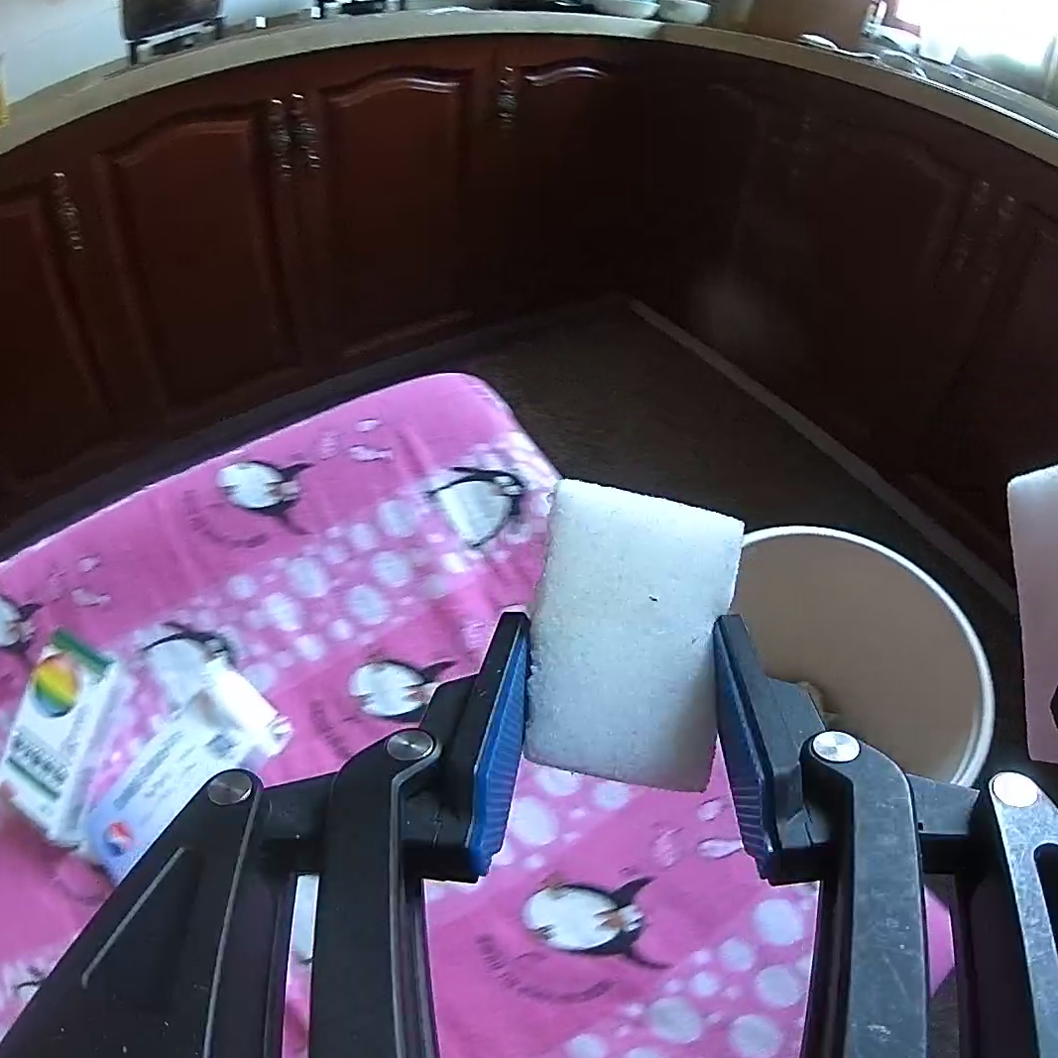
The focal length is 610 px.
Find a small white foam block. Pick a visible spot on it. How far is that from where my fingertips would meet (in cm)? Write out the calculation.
Where the fingertips would meet: pixel (618, 647), depth ≈ 13.1 cm
Small white foam block: pixel (637, 581), depth ≈ 11.7 cm
Ahead = object depth - fingertip depth = 11.7 - 13.1 = -1.4 cm
Right of the fingertips ≈ 0.4 cm
Down from the fingertips ≈ -1.7 cm
Total distance = sqrt(ahead^2 + right^2 + down^2) = sqrt((-1.4)^2 + 0.4^2 + (-1.7)^2) = 2.2 cm
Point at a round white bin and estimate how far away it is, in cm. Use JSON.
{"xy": [840, 617], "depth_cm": 53.9}
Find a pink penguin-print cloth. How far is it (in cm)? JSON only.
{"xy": [620, 975], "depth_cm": 19.2}
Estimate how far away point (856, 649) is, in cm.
54.6
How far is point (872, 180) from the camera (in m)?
0.909
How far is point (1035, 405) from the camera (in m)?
0.830
